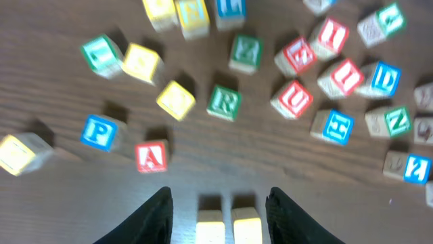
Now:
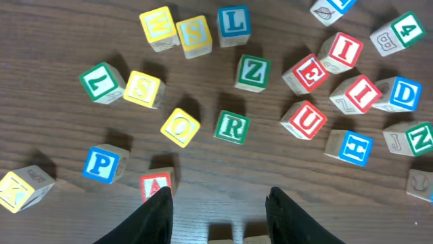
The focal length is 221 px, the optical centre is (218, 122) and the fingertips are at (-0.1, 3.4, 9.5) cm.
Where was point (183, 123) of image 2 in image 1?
[178, 96]
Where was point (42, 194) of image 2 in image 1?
[41, 161]
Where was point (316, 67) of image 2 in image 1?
[305, 50]
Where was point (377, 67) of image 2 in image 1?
[361, 54]
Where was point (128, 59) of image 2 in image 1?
[127, 33]
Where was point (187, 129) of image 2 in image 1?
[183, 103]
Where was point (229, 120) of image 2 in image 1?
[222, 94]
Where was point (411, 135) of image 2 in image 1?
[389, 118]
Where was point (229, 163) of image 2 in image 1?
[221, 138]
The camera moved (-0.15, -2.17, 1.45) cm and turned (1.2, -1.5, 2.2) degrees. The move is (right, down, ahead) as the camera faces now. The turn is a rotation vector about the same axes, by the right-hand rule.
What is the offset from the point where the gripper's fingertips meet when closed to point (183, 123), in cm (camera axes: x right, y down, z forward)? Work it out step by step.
Match in image 1: (178, 96)
Lens distortion: small
Without the rotation = (178, 96) rotated by (-1.2, 1.5, -2.2) degrees = (183, 102)
Parallax in y = 102 − 123 = -21 px
Pixels from centre = 102 − 122 = -20 px
Depth = (focal length × move down − pixels from centre × move ahead) ÷ parallax = (221 × (-2.17) − (-20) × 1.45) ÷ (-21) = (-479.57 − (-29)) ÷ (-21) = -450.57 ÷ (-21) = 21.5 cm
Right of the camera = (x − centre x) × depth ÷ focal length = (183 − 218) × 21.5 ÷ 221 = -3.4 cm
Down from the camera = (y − centre y) × depth ÷ focal length = (123 − 122) × 21.5 ÷ 221 = 0.1 cm
From the fingertips = (right, down, depth) − fingertips = (-3.4, 0.1, 21.5) − (-0.1, 3.4, 9.5) = (-3.3, -3.3, 12.0) cm
If I closed now, would that point be between the fingertips? no
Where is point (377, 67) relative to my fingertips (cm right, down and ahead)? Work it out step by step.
Match in image 1: (361, 54)
Lens distortion: small
Without the rotation = (361, 54) rotated by (-1.2, 1.5, -2.2) degrees = (366, 52)
Parallax in y = 52 − 67 = -15 px
Pixels from centre = 52 − 122 = -70 px
Depth = (focal length × move down − pixels from centre × move ahead) ÷ parallax = (221 × (-2.17) − (-70) × 1.45) ÷ (-15) = (-479.57 − (-101.5)) ÷ (-15) = -378.07 ÷ (-15) = 25.2 cm
Right of the camera ≈ 18.4 cm
Down from the camera ≈ -6.3 cm
From the fingertips = (right, down, depth) − fingertips = (18.4, -6.3, 25.2) − (-0.1, 3.4, 9.5) = (18.5, -9.7, 15.7) cm
If I closed now, would that point be between the fingertips? no
